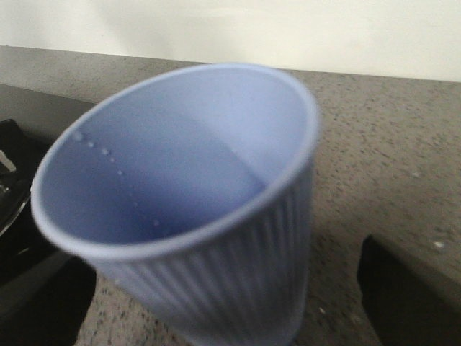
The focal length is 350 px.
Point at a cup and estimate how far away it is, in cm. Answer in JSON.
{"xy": [181, 217], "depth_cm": 14.6}
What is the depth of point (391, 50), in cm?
27.6
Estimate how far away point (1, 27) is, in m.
0.582
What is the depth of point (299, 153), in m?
0.086
